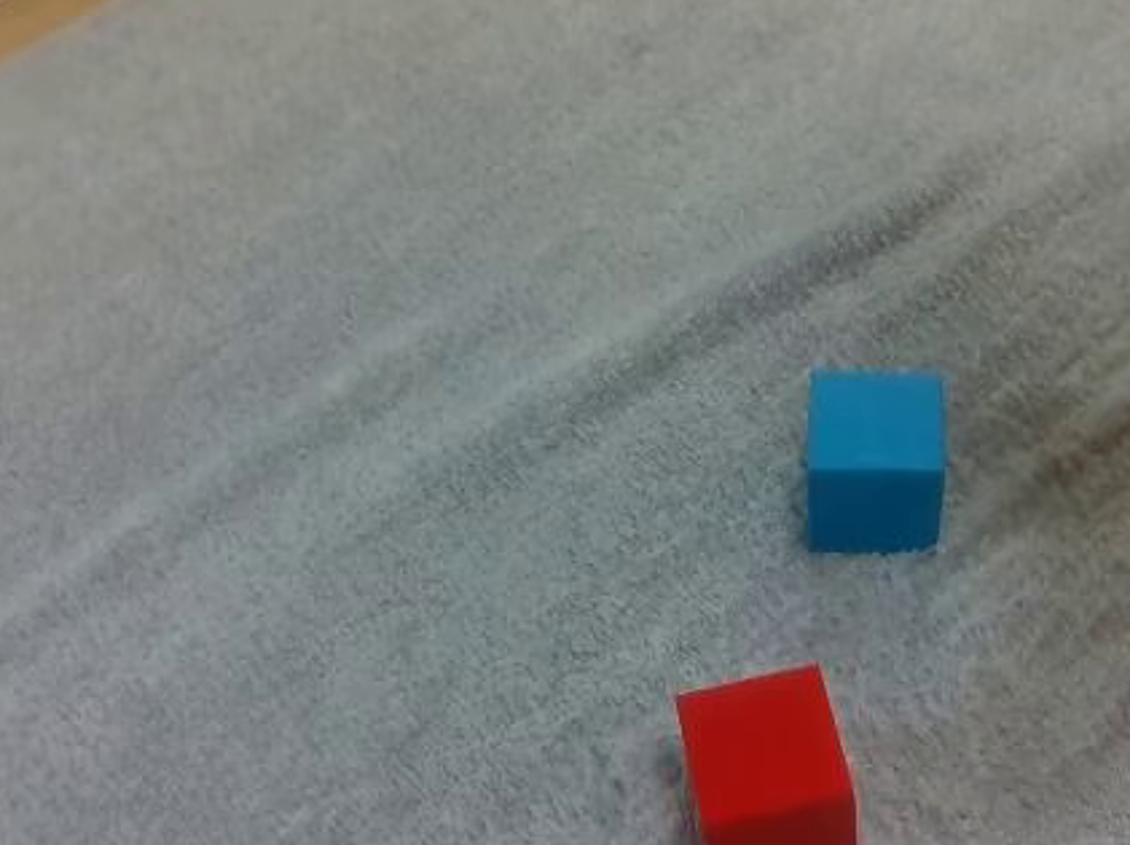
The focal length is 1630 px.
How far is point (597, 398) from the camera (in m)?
0.509
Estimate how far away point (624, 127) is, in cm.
58.1
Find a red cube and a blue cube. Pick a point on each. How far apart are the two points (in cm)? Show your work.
Red cube: pixel (768, 773), depth ≈ 39.1 cm
Blue cube: pixel (876, 457), depth ≈ 44.7 cm
Gap across the image ≈ 8.3 cm
Depth gap = 44.7 - 39.1 = 5.6 cm
Distance = √(gap across the image² + depth gap²) = √(8.3² + 5.6²) = 10.0 cm
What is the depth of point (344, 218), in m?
0.558
